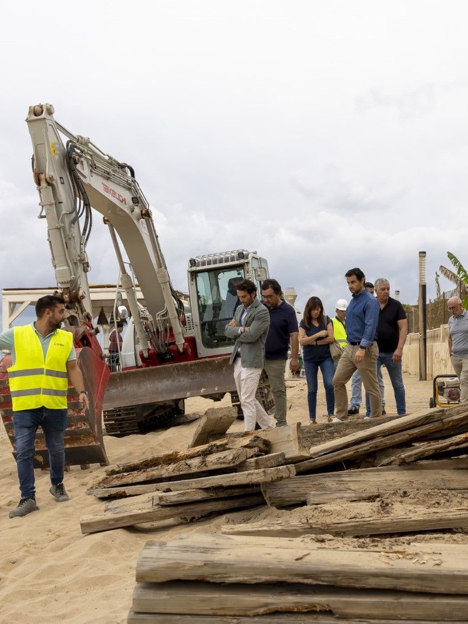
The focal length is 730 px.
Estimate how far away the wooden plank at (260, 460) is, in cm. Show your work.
Edge pixels: (234, 467), (285, 459)
Actual size ≈ 32.9 cm
Apparent size = √((285 - 234)² + (467 - 459)²) = 52 px
Distance = focal length · actual size / apparent size = 730 · 32.9 / 52 = 461.9 cm
